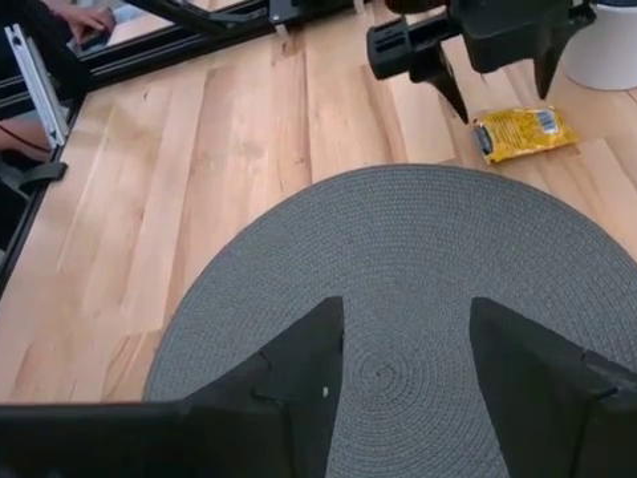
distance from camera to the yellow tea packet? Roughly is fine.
366 mm or so.

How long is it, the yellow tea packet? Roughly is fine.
Best guess, 71 mm.

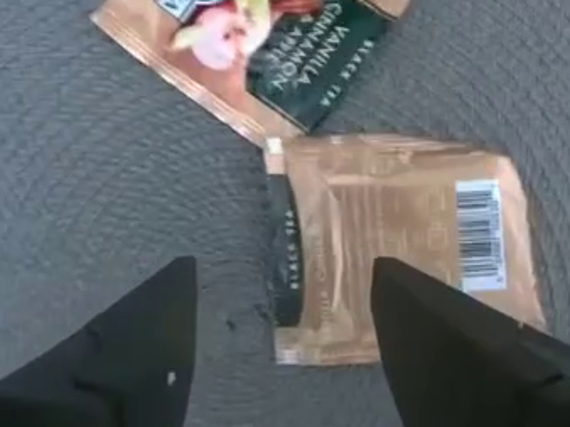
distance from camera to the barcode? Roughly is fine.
151 mm or so.

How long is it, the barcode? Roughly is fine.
Best guess, 30 mm.

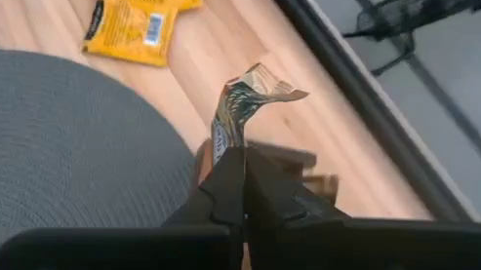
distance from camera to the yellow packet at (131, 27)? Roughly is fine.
283 mm or so.

